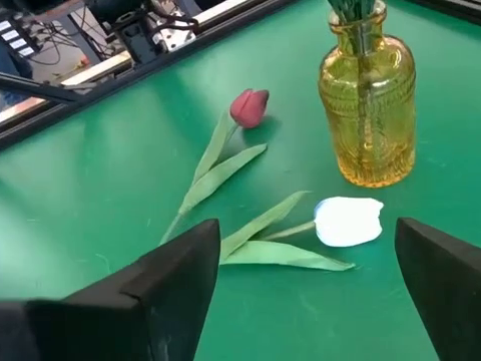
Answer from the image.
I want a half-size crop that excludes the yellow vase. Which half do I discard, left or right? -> Right
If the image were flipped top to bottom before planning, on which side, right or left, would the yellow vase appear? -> Right
